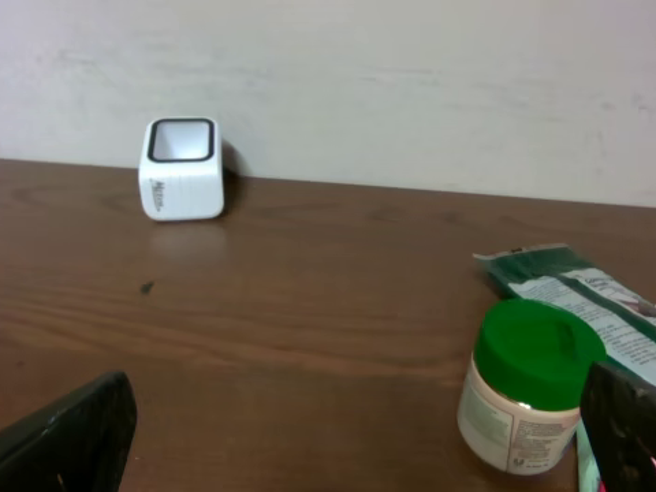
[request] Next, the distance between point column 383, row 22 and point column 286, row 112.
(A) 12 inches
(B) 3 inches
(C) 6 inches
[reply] C
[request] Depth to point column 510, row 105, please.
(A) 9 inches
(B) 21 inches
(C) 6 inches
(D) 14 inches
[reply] B
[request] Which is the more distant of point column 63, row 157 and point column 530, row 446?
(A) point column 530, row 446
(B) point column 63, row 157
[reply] B
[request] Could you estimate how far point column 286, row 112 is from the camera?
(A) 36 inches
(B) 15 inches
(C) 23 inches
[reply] C
